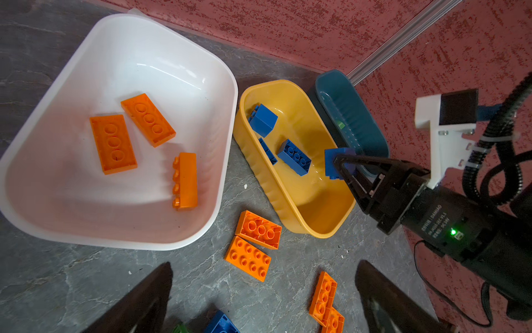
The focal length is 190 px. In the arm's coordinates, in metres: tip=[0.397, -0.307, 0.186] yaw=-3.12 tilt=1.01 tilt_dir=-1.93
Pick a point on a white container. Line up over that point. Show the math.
White container: at (227, 86)
Spot straight below the gripper: (190, 265)
Gap right in the image ≈ 0.007 m
Gap up in the image ≈ 0.224 m
Image right, in the arm's axes = (cos(yaw), sin(yaw)) = (cos(-3.12), sin(-3.12)) = (-1.000, -0.022)
Image up, in the arm's axes = (-sin(yaw), cos(yaw)) = (0.022, -1.000)
Move = gap right × image right + gap up × image up = 0.007 × (-1.000, -0.022) + 0.224 × (0.022, -1.000) = (-0.002, -0.224) m
Target = tip + move = (0.397, -0.307) + (-0.002, -0.224) = (0.395, -0.531) m
Length of the move = √((-0.002)² + (-0.224)²) = 0.224 m
Lined up to begin with (within 0.02 m)? 0.224 ≥ 0.02, so no
